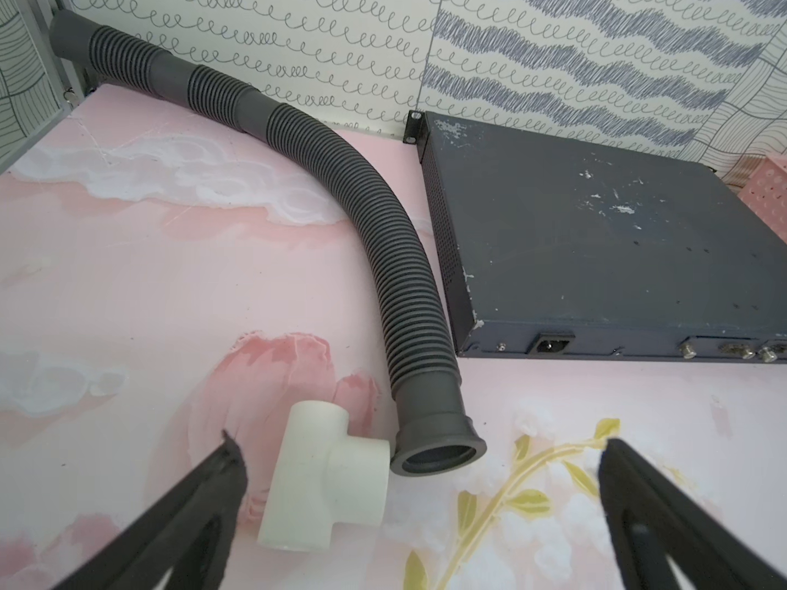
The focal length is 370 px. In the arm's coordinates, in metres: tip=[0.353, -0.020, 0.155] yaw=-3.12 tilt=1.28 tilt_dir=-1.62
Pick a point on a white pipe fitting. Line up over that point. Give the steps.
White pipe fitting: pixel (331, 469)
Where the gripper would land: (360, 565)
Error right in the image ≈ -0.022 m
Error up in the image ≈ 0.031 m
Image right, in the arm's axes = (cos(yaw), sin(yaw)) = (cos(-3.12), sin(-3.12)) = (-1.000, -0.022)
Image up, in the arm's axes = (-sin(yaw), cos(yaw)) = (0.022, -1.000)
Move = error right × image right + error up × image up = -0.022 × (-1.000, -0.022) + 0.031 × (0.022, -1.000) = (0.023, -0.031) m
New position = tip + move = (0.353, -0.020) + (0.023, -0.031) = (0.376, -0.051) m
Length of the move = √(0.023² + (-0.031)²) = 0.039 m
Lined up before the move (within 0.02 m)? 0.039 ≥ 0.02, so no
